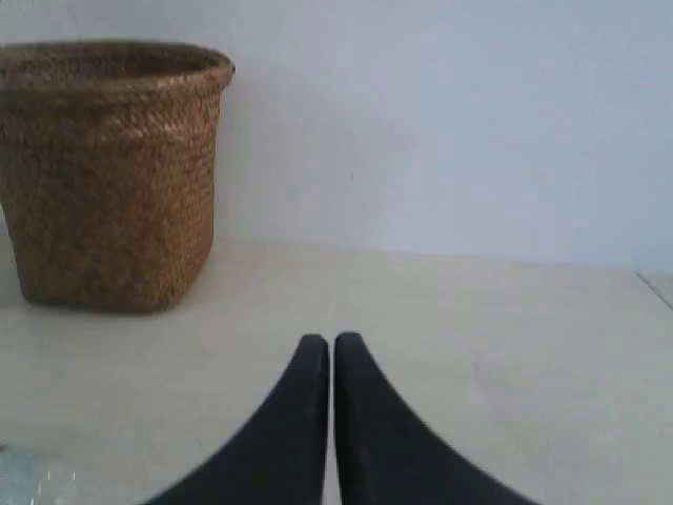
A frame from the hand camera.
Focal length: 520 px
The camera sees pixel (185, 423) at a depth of 0.391 metres.
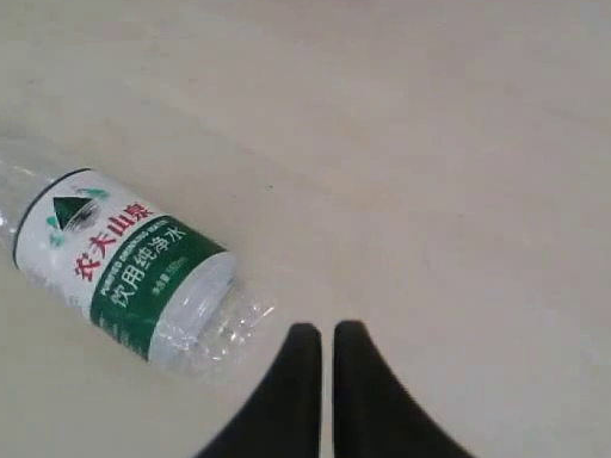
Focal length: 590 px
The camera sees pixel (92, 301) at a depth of 0.279 metres.
